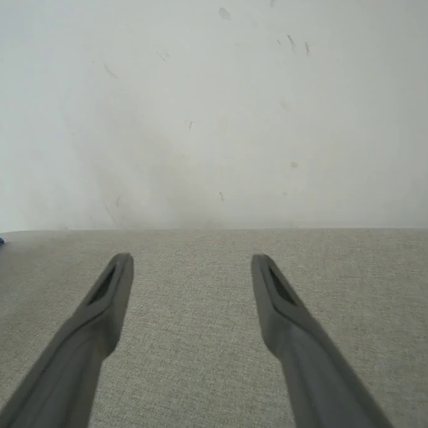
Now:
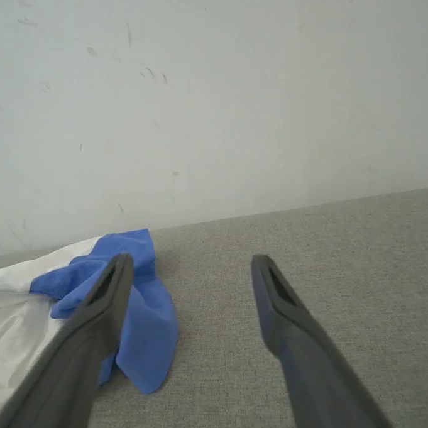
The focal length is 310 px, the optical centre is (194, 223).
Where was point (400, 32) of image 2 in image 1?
out of view
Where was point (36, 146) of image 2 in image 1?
[142, 120]
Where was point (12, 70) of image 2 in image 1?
[131, 33]
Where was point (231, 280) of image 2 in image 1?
[400, 328]
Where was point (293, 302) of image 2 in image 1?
on the gripper
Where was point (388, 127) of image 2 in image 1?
out of view
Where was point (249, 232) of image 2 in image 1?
[406, 258]
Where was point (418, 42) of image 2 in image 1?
out of view
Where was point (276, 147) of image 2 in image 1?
out of view
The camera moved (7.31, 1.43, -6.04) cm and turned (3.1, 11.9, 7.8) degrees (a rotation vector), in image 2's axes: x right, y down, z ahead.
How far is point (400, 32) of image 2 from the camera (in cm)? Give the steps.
Match in image 1: out of view, so can't triangulate
Estimated depth: about 41.0 cm
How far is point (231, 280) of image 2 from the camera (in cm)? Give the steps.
Match in image 1: (400, 328)
Lens distortion: small
Without the rotation = (400, 328) rotated by (-3.1, -11.9, -7.8) degrees = (332, 312)
Shift in x = 332 - 231 = 101 px
Pixels from centre = 332 - 194 = 138 px
Depth = (focal length * move right - pixels from centre * move ahead) / shift = (310 * 7.31 - 138 * (-6.04)) / 101 = (2266.1 - (-833.52)) / 101 = 3099.62 / 101 = 30.7 cm
